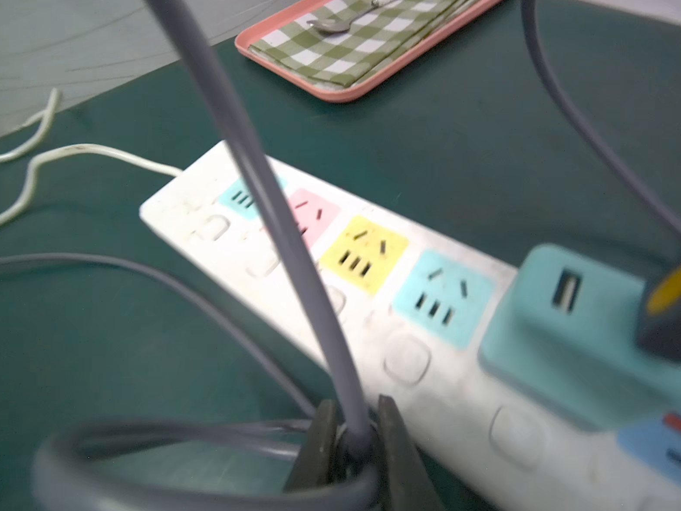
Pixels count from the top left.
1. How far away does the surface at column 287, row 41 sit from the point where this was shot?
33.8 cm
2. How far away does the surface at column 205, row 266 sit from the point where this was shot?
15.9 cm
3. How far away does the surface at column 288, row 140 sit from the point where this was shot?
25.8 cm
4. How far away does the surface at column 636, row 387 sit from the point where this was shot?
7.2 cm
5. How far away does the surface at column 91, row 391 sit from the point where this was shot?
16.2 cm
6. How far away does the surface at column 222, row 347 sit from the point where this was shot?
16.4 cm
